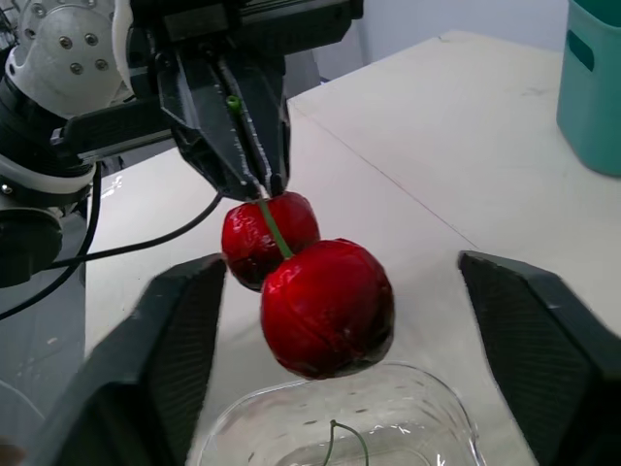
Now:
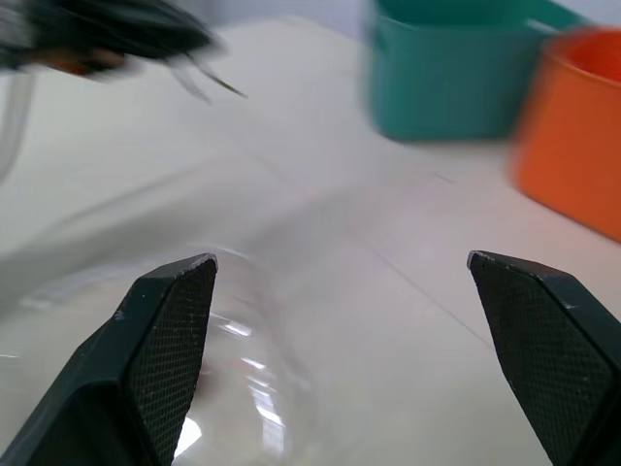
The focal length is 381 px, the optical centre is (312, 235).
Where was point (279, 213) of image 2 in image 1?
hidden
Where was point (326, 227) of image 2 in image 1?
hidden
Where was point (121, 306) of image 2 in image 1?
on the gripper
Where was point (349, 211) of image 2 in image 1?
[587, 295]
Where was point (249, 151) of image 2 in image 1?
[443, 210]
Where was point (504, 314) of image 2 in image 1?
on the gripper
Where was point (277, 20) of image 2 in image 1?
[460, 44]
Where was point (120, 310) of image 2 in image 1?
on the gripper
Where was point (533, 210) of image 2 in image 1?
out of view
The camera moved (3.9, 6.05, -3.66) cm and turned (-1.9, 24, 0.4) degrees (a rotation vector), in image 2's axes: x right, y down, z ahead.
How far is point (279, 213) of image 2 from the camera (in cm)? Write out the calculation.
Match in image 1: hidden, so can't triangulate
Estimated depth ≈ 39.0 cm
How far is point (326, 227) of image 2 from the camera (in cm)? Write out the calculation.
Match in image 1: hidden, so can't triangulate
Estimated depth ≈ 37.8 cm
